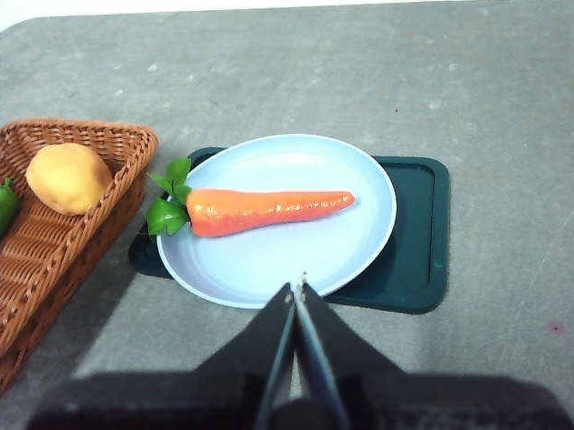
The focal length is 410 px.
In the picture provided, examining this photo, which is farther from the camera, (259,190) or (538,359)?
(259,190)

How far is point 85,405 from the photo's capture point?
0.173ft

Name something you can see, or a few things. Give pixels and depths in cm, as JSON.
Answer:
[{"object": "dark green tray", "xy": [420, 244], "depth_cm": 32.8}, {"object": "yellow-brown potato", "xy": [69, 177], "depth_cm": 35.3}, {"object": "red-orange carrot", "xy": [266, 209], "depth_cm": 33.6}, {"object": "light blue plate", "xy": [271, 261], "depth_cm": 33.3}, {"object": "brown wicker basket", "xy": [52, 261], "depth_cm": 29.4}]

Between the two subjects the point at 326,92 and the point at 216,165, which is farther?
the point at 326,92

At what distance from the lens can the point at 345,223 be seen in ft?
1.14

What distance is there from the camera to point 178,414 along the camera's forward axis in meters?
0.05

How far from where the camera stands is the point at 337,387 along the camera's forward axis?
0.235 ft

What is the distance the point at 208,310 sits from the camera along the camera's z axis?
32.4 centimetres

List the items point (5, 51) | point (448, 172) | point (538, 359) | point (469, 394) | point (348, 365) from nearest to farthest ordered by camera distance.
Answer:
1. point (469, 394)
2. point (348, 365)
3. point (538, 359)
4. point (448, 172)
5. point (5, 51)

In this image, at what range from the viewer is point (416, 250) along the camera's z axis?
0.32 meters

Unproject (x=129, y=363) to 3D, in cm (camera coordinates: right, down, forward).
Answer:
(-11.5, 10.9, 30.5)

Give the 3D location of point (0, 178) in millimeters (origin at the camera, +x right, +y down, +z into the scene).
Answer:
(-290, -37, 422)

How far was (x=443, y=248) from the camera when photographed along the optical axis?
12.50 inches

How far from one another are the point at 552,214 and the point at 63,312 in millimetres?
409

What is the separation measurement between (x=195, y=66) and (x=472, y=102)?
1.250 feet

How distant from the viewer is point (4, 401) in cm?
29.9

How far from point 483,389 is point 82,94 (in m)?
0.66

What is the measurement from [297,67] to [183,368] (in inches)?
16.30
